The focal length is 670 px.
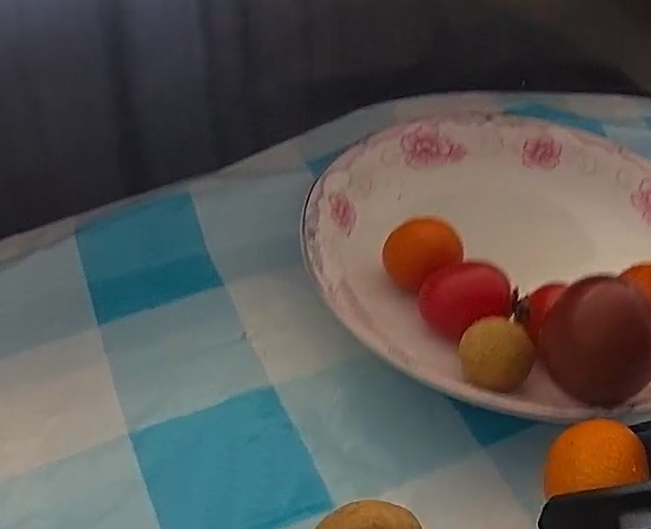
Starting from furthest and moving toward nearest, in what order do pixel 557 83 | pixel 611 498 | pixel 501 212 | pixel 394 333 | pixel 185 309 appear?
pixel 557 83 > pixel 501 212 > pixel 185 309 > pixel 394 333 > pixel 611 498

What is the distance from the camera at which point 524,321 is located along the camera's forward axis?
0.232 meters

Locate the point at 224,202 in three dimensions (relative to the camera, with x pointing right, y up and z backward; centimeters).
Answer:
(-4.6, 2.9, -30.6)

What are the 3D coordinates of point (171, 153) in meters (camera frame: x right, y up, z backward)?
(-0.073, 0.055, -0.311)

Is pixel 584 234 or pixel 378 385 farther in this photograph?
pixel 584 234

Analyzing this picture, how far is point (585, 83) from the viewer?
0.381 metres

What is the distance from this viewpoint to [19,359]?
25.1 cm

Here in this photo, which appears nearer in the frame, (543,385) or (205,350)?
(543,385)

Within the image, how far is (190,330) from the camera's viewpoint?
0.263m

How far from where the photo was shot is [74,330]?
10.31 inches

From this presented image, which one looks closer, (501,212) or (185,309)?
(185,309)

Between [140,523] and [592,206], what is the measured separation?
0.244 metres

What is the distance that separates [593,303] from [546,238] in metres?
0.106

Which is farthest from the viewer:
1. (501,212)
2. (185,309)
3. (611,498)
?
(501,212)

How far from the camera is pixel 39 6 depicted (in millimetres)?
234

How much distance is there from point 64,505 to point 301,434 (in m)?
0.086

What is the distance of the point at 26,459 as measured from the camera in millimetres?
216

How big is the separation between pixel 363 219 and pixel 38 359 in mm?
148

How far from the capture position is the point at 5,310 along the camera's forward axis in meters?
0.268

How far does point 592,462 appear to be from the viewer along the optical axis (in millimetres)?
159

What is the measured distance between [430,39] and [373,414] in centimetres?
19.6

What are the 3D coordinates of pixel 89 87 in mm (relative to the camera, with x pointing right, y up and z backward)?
(-101, 80, -271)

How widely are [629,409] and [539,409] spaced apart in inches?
1.25
